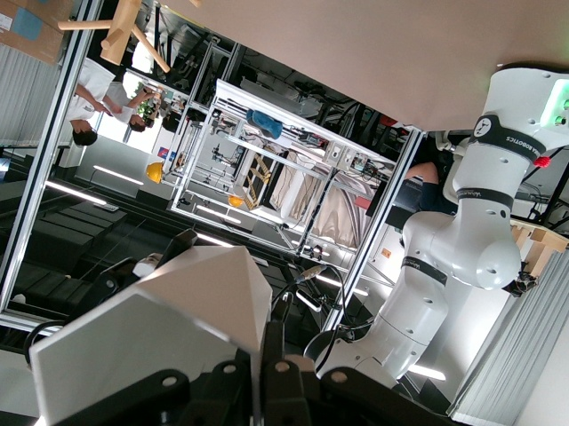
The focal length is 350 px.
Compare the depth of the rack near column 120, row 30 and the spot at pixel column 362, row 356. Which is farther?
The spot at pixel column 362, row 356
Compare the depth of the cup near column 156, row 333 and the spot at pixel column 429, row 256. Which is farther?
The spot at pixel column 429, row 256
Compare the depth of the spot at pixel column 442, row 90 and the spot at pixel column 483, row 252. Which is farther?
The spot at pixel column 442, row 90
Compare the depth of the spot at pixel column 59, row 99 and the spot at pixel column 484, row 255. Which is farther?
The spot at pixel column 59, row 99
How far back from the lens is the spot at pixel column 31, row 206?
1.10 m
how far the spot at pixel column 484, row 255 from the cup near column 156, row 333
0.57 m
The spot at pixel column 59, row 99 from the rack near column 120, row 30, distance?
0.75 m
